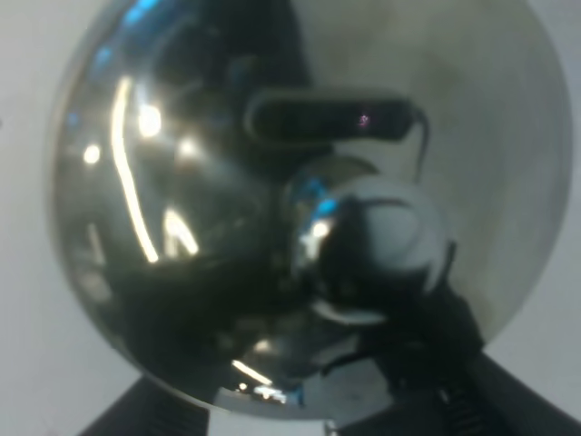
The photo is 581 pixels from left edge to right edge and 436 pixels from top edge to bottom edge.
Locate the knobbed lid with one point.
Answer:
(363,236)

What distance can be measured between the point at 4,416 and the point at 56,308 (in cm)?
3.8

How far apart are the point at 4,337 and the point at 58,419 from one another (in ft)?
0.108

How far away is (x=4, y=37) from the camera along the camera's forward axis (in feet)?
0.549

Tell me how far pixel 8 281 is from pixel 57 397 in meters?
0.041

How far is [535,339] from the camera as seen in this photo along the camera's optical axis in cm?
20.8

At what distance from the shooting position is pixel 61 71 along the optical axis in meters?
0.171

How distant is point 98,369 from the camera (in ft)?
0.594

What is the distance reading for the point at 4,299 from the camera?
0.557ft

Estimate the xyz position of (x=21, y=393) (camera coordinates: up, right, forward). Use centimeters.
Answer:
(-5.5, -8.5, 17.5)

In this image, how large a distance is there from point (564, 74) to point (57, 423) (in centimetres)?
20.8

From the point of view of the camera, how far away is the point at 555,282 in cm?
20.6

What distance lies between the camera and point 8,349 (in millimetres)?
172

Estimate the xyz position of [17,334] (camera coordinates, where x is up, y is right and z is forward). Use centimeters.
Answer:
(-3.6, -8.5, 17.2)

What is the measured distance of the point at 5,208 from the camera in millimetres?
167
